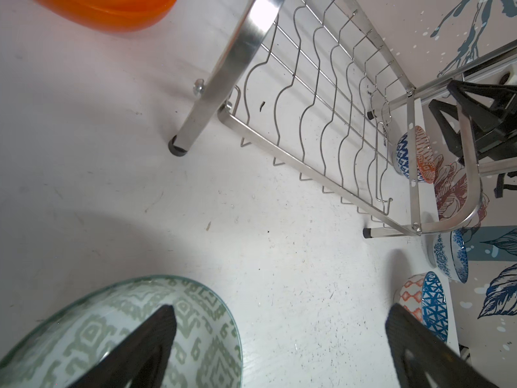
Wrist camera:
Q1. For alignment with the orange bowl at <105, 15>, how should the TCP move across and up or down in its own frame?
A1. 0.101 meters left; 0.116 meters up

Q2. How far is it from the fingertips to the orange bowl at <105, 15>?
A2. 0.181 meters

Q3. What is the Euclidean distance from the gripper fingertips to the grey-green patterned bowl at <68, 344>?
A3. 0.139 meters

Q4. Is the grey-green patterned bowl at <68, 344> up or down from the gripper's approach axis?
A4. down

